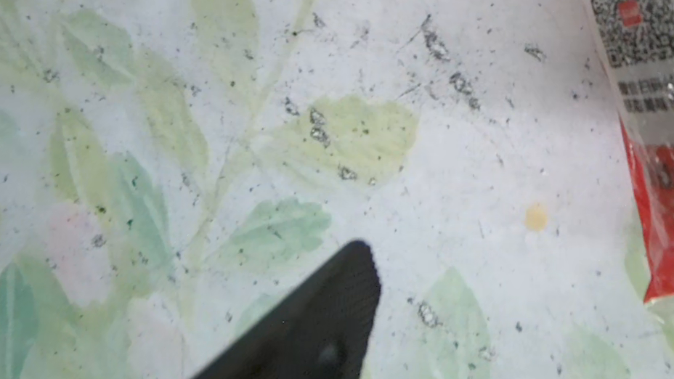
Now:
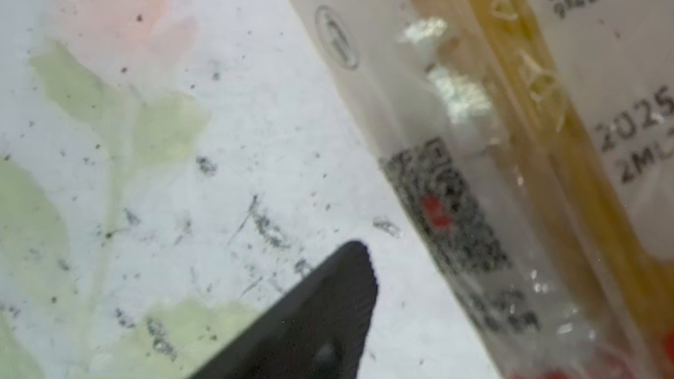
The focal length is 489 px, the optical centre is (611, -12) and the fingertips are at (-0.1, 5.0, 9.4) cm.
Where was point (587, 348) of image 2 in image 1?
out of view
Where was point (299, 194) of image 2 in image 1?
[467, 18]
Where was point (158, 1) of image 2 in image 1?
out of view
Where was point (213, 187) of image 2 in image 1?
[394, 4]
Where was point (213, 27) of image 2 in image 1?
out of view
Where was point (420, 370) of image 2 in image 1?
[539, 177]
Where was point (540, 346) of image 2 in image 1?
out of view
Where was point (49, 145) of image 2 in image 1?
out of view
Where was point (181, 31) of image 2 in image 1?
out of view
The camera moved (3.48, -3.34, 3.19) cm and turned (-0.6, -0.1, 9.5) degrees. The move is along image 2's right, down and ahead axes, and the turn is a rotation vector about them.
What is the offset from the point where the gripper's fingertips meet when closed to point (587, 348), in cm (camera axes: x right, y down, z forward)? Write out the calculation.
Same point in image 1: out of view, so can't triangulate
Estimated depth ≈ 7.5 cm
Right of the camera ≈ -0.4 cm
Down from the camera ≈ 5.2 cm
Offset = (right, down, depth) − fingertips = (-0.4, 5.2, 7.5) − (-0.1, 5.0, 9.4) = (-0.3, 0.2, -1.9) cm
Is that point where the fingertips would close? yes
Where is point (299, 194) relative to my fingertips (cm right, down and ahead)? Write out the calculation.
Same point in image 1: (467, 18)
Lens distortion: small
With the camera's turn undone = (467, 18) rotated by (0.6, 0.1, -9.5) degrees = (475, 36)
Parallax in x = 475 − 299 = 176 px
Pixels from centre = 475 − 611 = -136 px
Depth = (focal length × move right − pixels from centre × move ahead) ÷ parallax = (489 × 3.48 − (-136) × 3.19) ÷ 176 = (1701.72 − (-433.84)) ÷ 176 = 2135.56 ÷ 176 = 12.1 cm
Right of the camera ≈ -7.7 cm
Down from the camera ≈ 4.7 cm
Offset = (right, down, depth) − fingertips = (-7.7, 4.7, 12.1) − (-0.1, 5.0, 9.4) = (-7.6, -0.3, 2.7) cm
Is that point where the fingertips would close? no
